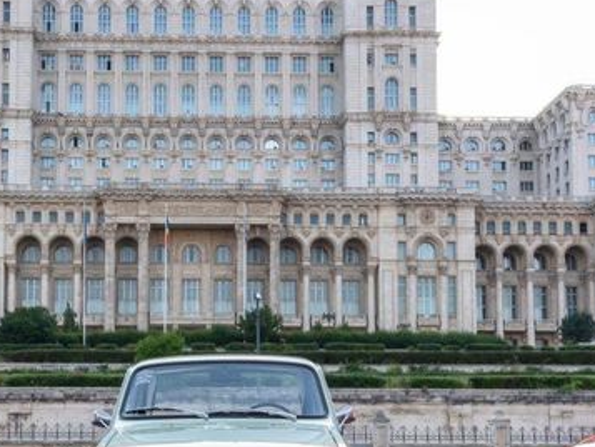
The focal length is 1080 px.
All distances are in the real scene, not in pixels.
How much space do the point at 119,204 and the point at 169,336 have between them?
98.2 feet

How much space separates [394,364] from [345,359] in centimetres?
242

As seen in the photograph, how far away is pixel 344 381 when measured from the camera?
1564 inches

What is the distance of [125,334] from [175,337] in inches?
548

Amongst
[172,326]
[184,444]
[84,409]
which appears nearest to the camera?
[184,444]

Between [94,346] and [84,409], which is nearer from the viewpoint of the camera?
[84,409]

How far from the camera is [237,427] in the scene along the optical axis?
8.15 meters

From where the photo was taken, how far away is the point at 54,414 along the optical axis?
3582 centimetres

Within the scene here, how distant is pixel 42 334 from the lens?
6477 centimetres

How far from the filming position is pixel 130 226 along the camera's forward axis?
8042cm

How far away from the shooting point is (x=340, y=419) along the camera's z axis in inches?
353

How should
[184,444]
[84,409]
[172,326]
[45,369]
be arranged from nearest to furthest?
[184,444] < [84,409] < [45,369] < [172,326]

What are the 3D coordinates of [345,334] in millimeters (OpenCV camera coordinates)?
(2920, 6702, 65082)

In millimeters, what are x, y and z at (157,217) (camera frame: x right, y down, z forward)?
(-10261, -392, 79916)

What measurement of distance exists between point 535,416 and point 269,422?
30.2 meters

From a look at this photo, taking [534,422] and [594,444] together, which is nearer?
[594,444]

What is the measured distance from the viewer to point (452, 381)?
40.7m

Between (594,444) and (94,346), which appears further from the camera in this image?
(94,346)

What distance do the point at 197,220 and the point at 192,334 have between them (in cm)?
1249

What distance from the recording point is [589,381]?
4136 cm

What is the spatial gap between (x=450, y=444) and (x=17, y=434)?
36.3 feet

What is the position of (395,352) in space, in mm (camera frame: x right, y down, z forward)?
(5098, 6698, 55724)

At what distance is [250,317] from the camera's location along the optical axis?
6641 cm
